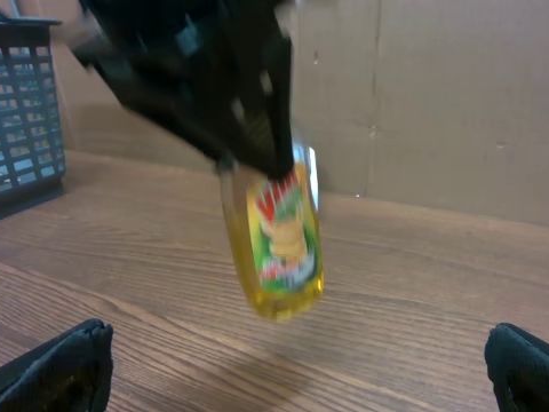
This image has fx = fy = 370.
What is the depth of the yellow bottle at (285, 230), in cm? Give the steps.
True span: about 6.0 cm
Endpoints: (229, 236), (318, 227)
Apparent span = sqrt((318 - 229)^2 + (236 - 227)^2) = 89 px
Distance from the camera = focal length * true span / apparent span = 370 * 6.0 / 89 = 24.9 cm
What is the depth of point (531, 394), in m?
0.078
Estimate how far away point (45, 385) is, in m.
0.071
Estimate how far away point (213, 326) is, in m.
0.362
